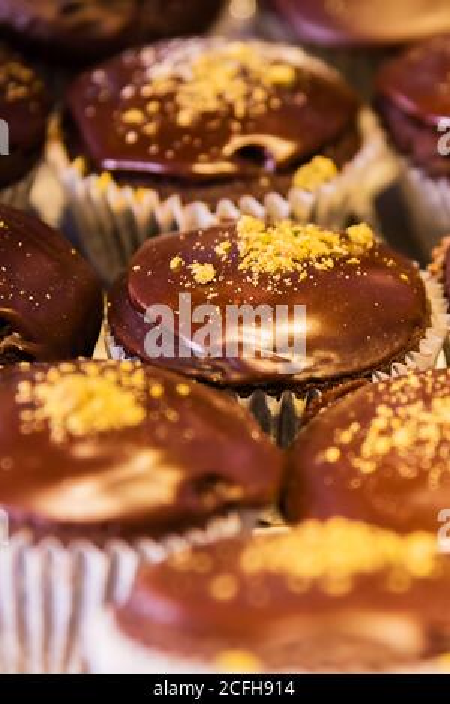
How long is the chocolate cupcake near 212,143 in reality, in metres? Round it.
0.07 metres.

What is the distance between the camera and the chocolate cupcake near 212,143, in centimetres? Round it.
About 33 centimetres from the camera.

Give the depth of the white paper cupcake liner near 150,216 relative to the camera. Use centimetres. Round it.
Roughly 34 centimetres.

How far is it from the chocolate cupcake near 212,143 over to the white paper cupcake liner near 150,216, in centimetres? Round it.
About 2 centimetres.

